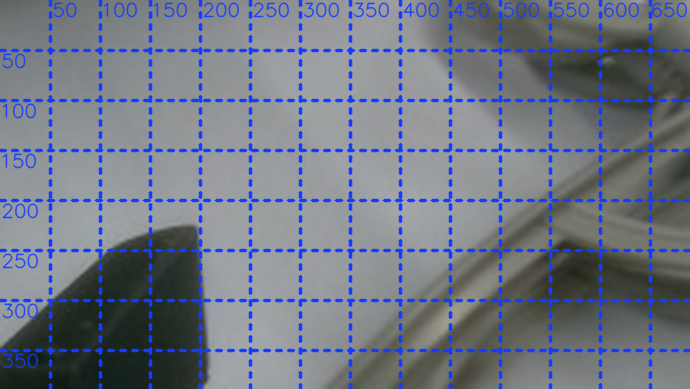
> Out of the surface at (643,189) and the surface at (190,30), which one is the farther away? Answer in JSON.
{"value": "surface at (190,30)"}
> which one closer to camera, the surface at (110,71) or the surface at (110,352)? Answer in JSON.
{"value": "surface at (110,352)"}
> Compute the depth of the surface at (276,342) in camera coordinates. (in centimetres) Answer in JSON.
{"value_cm": 17.4}
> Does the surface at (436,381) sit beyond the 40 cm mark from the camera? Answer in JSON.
{"value": false}
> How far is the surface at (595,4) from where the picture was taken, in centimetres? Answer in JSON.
{"value_cm": 19.2}
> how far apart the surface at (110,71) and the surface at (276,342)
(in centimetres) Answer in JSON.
{"value_cm": 10.4}
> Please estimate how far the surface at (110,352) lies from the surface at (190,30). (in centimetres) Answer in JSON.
{"value_cm": 17.1}
